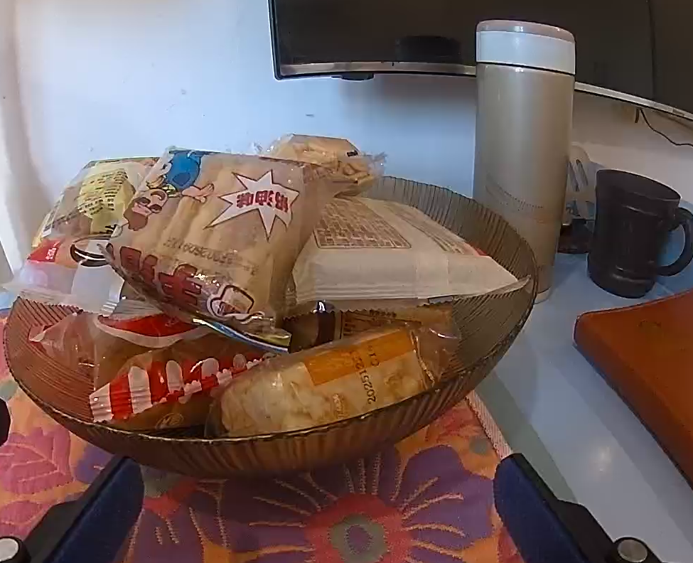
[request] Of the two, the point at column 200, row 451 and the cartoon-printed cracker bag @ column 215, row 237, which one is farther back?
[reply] cartoon-printed cracker bag @ column 215, row 237
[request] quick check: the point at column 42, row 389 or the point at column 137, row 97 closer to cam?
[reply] point at column 42, row 389
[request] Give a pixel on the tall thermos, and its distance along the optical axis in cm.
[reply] column 521, row 151, 27.5 centimetres
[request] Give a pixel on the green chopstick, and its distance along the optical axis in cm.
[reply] no green chopstick visible
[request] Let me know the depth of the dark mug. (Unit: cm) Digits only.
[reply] 30.2
